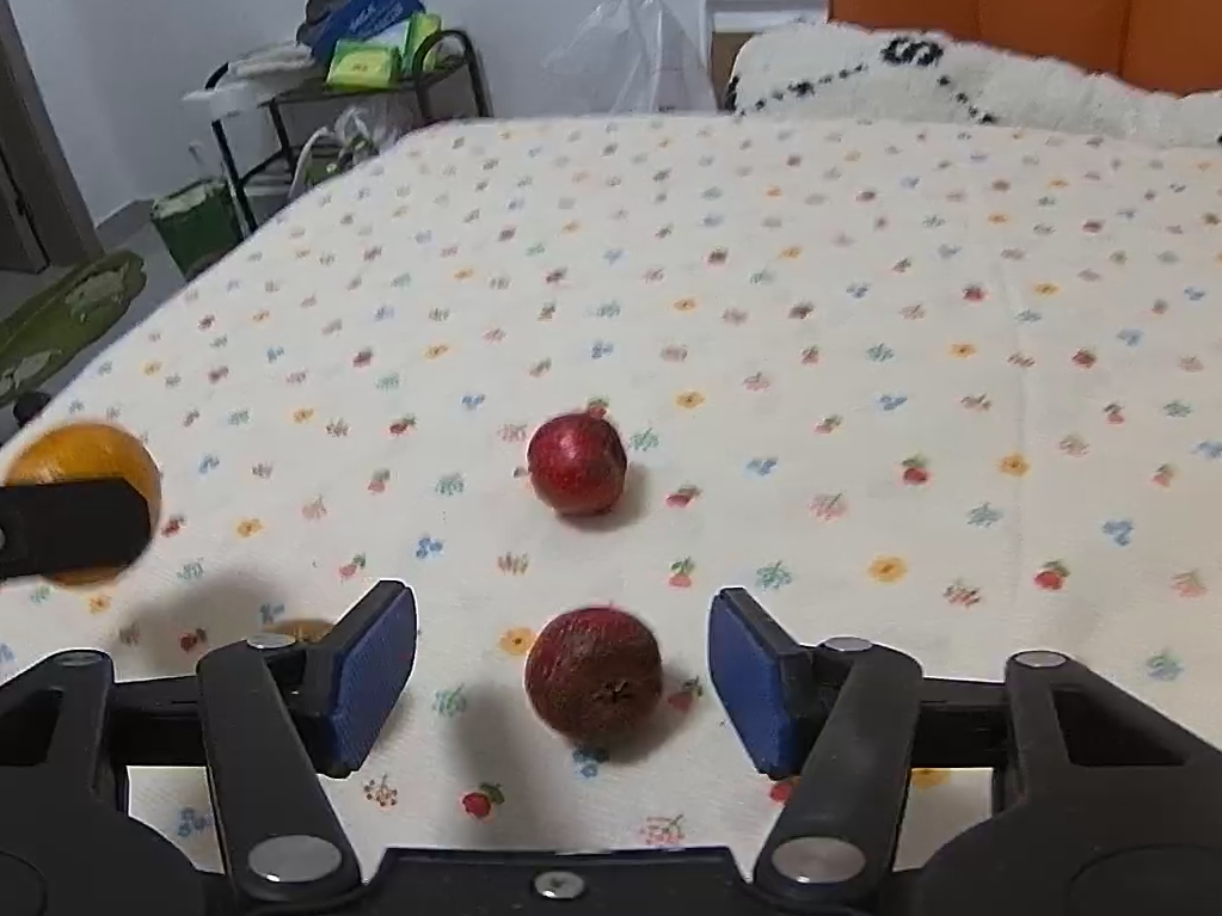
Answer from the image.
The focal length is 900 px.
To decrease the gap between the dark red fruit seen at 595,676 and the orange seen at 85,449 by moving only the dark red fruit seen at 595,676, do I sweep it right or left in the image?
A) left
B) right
A
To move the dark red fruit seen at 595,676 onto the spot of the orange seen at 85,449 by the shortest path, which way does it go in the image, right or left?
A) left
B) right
A
